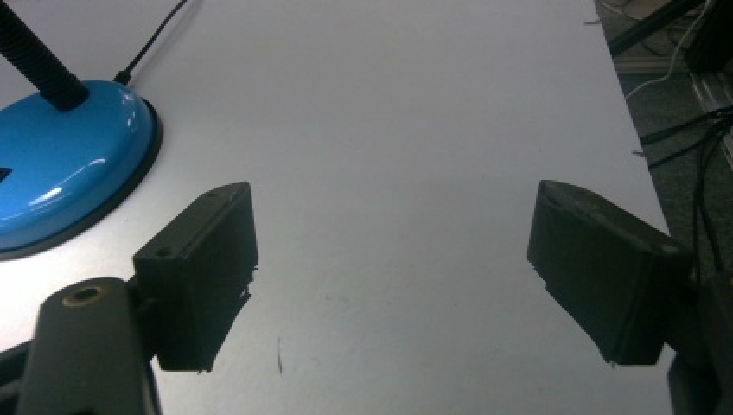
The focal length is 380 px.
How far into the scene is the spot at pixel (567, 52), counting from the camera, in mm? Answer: 245 mm
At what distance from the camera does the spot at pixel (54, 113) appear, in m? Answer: 0.253 m
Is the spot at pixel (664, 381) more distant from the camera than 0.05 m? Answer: Yes
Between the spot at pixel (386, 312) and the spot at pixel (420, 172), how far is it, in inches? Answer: 3.2 in
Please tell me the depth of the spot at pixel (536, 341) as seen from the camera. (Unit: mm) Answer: 148 mm
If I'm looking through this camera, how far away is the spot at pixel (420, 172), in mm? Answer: 206 mm
